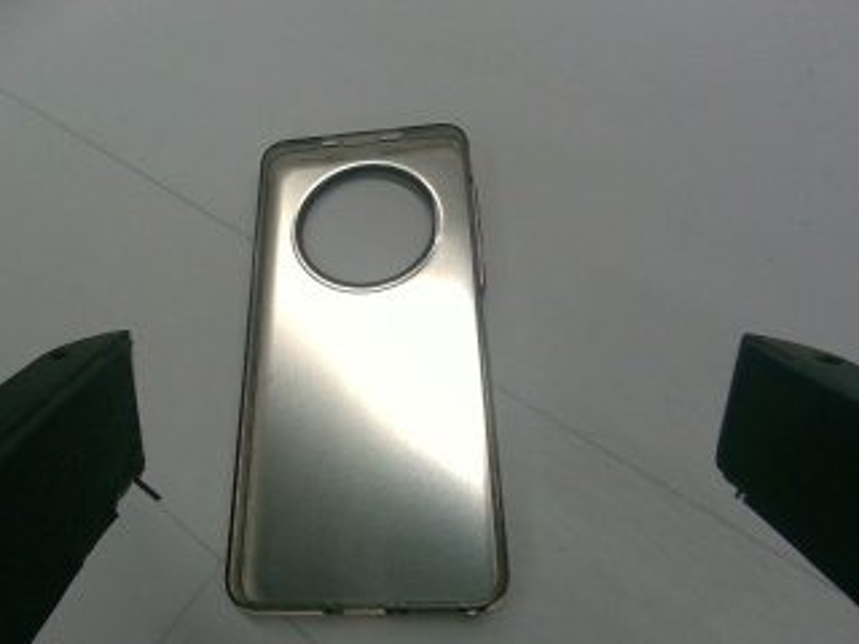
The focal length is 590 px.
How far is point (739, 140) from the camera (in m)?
0.216
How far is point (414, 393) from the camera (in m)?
0.191
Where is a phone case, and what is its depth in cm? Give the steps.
Location: (371, 390)
Edge pixels: (244, 370), (486, 367)
Apparent size = sqrt((486 - 244)**2 + (370 - 367)**2) = 242 px
Actual size ~ 8.2 cm
Distance = focal length * actual size / apparent size = 590 * 8.2 / 242 = 20.0 cm
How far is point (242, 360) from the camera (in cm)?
20.5
